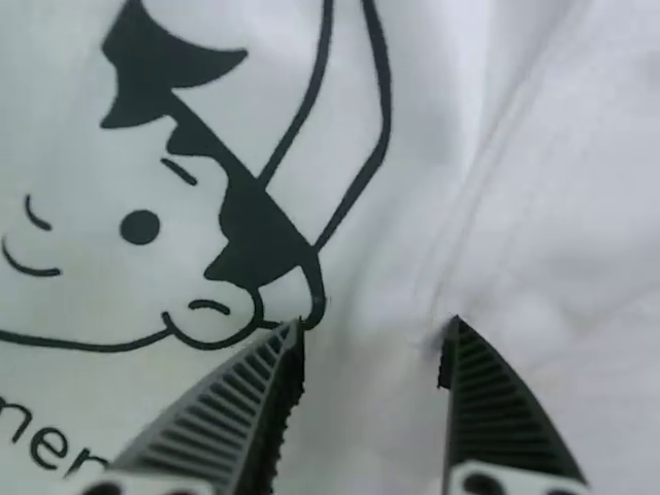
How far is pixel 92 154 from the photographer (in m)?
0.120

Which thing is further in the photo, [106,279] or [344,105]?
[106,279]

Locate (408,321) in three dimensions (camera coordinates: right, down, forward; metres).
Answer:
(0.023, 0.022, 0.137)

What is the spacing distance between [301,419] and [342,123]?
0.319ft

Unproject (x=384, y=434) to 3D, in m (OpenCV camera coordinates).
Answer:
(0.018, 0.063, 0.158)

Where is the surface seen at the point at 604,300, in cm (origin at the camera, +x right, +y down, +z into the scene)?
(8.0, 1.6, 13.7)

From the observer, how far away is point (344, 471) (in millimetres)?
165

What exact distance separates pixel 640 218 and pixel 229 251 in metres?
0.112

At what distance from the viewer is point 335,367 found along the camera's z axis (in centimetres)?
14.6

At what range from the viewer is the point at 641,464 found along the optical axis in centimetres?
16.8

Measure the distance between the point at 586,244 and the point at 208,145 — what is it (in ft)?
0.342

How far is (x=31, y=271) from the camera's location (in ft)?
0.441

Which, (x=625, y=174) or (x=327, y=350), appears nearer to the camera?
(x=625, y=174)

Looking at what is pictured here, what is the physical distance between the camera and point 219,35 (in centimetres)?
10.7

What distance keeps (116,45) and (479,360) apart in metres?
0.112

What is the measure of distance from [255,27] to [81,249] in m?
0.077

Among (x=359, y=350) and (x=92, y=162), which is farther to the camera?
(x=359, y=350)

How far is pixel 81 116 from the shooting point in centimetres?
11.6

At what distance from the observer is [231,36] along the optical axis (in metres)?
0.107

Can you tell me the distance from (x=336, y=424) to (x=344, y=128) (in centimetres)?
9.8

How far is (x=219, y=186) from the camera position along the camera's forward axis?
0.123m
